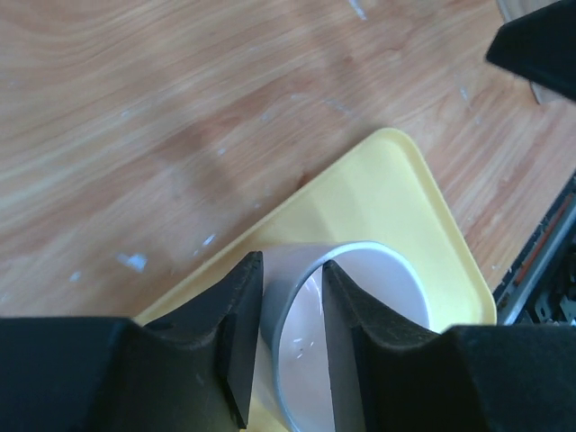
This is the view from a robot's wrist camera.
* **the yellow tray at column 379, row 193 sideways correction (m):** 0.07 to the right
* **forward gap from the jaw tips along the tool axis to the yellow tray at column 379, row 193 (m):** 0.11
